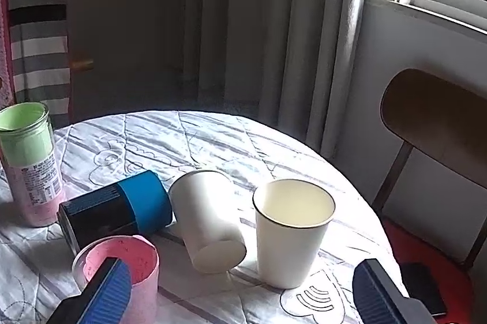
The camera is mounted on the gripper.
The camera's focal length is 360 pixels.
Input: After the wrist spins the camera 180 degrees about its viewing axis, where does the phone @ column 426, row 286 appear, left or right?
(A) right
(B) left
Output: (B) left
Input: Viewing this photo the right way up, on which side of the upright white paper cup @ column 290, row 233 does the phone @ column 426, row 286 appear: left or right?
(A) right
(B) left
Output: (A) right
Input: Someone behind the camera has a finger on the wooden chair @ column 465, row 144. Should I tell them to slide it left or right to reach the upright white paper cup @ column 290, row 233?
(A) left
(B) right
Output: (A) left
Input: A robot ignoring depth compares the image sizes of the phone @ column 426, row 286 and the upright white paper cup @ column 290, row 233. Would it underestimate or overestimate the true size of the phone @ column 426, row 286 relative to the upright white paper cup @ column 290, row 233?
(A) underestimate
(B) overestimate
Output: (A) underestimate
